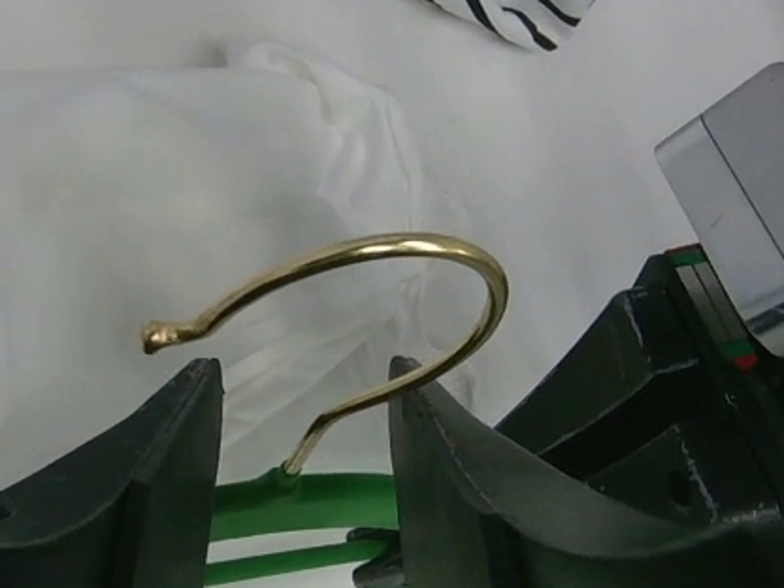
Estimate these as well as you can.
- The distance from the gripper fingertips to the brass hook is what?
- 2.8 cm
